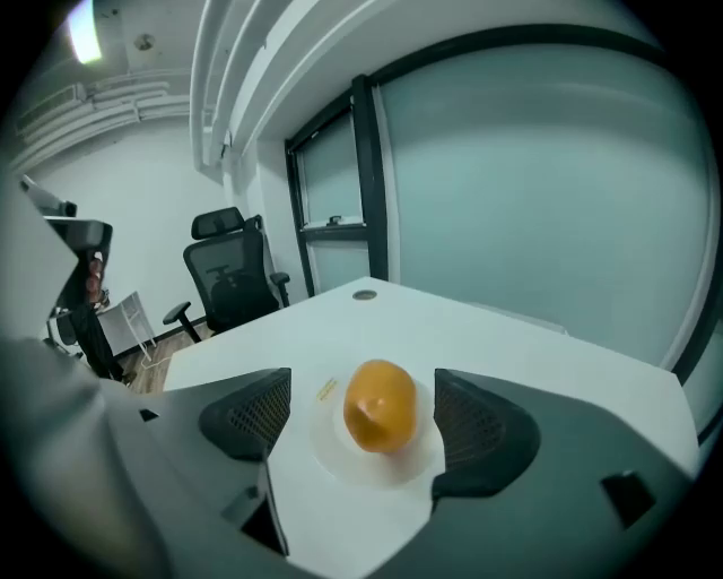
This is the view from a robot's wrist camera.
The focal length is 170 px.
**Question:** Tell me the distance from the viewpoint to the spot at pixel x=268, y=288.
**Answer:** about 1090 mm

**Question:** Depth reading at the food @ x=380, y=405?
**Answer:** about 135 mm

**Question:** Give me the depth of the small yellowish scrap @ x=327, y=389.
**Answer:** about 219 mm

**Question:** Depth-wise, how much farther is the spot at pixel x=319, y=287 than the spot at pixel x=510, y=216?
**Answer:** about 1296 mm

